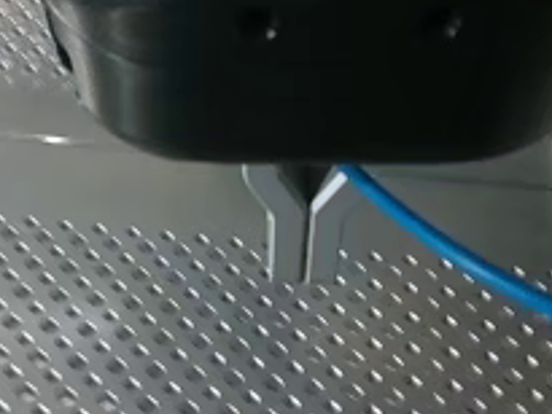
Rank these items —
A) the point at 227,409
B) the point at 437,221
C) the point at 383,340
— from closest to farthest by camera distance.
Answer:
1. the point at 227,409
2. the point at 383,340
3. the point at 437,221

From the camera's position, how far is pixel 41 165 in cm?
50.1

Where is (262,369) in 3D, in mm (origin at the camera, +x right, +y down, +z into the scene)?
(-7, 83, 413)

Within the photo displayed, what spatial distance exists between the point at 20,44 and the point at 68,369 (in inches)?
10.93

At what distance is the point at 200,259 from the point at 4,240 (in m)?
0.112

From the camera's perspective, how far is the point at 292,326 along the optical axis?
432 millimetres

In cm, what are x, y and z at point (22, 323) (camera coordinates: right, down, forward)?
(-13.2, 6.1, 42.1)

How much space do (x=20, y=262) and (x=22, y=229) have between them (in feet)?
0.080

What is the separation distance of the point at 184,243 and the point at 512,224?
196 millimetres

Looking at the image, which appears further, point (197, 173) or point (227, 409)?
point (197, 173)

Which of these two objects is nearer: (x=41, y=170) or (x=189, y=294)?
(x=189, y=294)

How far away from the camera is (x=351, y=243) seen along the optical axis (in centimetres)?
47.5

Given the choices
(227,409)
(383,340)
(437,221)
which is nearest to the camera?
(227,409)

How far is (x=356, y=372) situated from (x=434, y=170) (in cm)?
16.1

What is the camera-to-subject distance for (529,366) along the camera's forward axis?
426mm

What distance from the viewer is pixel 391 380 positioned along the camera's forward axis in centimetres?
41.4

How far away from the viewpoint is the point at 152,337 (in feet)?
1.384

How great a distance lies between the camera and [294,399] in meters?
0.405

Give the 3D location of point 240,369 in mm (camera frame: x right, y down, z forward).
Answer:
(-18, 83, 412)

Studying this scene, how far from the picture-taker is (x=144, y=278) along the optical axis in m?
0.447

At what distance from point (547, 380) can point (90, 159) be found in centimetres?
29.3

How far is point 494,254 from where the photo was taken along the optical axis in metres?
0.477
